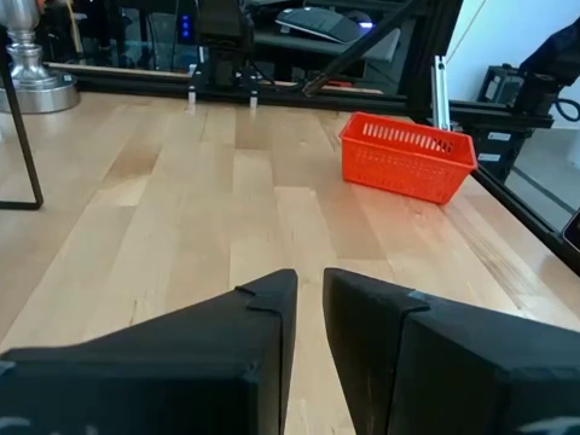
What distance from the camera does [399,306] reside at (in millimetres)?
66

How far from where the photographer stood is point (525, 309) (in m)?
0.33

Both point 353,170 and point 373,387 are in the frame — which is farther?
point 353,170

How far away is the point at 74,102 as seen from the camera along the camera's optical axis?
607 mm

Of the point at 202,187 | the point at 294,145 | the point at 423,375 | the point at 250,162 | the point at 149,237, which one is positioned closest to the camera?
the point at 423,375

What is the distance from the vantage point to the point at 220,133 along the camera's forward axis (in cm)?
58.5

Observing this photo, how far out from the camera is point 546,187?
120.80 inches

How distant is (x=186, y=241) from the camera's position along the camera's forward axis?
350 mm

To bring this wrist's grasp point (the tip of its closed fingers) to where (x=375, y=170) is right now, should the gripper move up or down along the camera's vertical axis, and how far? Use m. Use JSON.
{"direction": "up", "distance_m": 0.076}

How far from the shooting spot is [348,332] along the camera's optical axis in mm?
81

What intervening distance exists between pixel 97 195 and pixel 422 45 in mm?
638

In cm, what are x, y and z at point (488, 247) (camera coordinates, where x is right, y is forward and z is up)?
(20.4, 40.9, -3.1)

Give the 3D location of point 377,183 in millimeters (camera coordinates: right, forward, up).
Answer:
(106, 482, 42)

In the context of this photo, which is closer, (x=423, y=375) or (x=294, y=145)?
(x=423, y=375)

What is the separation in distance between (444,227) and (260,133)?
1.018 feet

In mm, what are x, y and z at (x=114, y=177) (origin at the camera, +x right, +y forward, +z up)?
(-198, 431, 46)

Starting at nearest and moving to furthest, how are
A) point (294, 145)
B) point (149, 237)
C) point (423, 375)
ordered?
1. point (423, 375)
2. point (149, 237)
3. point (294, 145)

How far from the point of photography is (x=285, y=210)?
417mm

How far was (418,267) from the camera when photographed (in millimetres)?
364

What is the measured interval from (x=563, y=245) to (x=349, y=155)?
242 millimetres

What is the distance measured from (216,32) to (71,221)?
0.42m

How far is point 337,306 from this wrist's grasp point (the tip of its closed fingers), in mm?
21

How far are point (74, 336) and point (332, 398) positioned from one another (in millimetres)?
169

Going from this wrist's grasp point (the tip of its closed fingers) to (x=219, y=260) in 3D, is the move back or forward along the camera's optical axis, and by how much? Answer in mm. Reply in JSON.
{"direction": "forward", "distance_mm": 223}

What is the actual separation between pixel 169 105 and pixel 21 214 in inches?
14.72

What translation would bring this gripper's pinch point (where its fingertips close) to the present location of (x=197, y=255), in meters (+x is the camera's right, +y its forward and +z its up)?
(-0.085, 0.224, -0.013)

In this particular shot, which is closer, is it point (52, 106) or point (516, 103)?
point (52, 106)
